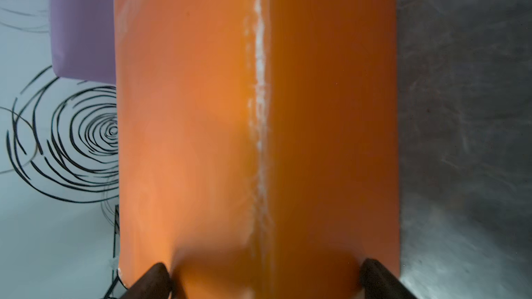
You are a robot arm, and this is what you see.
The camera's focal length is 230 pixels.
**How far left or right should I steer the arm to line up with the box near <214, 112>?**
left: 1.7 centimetres

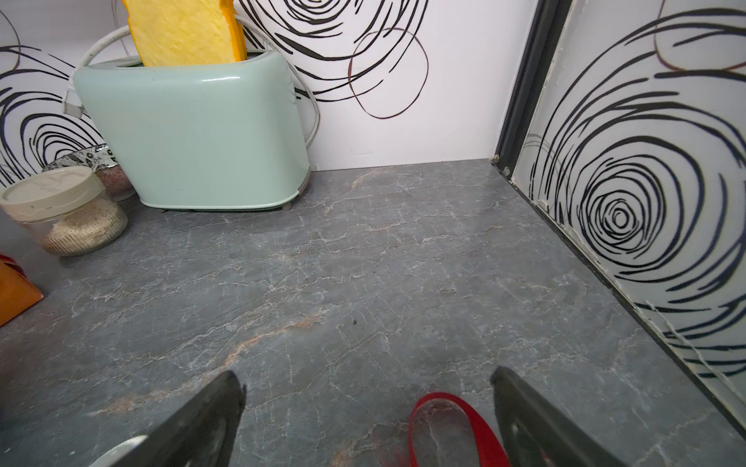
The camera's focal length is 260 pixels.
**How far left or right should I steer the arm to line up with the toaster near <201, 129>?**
left: 17.8 centimetres

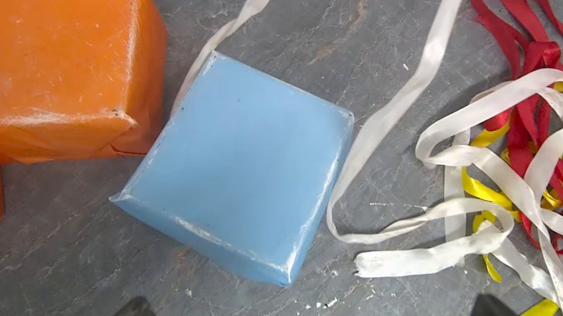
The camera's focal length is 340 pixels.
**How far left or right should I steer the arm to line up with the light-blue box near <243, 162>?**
left: 4.9 centimetres

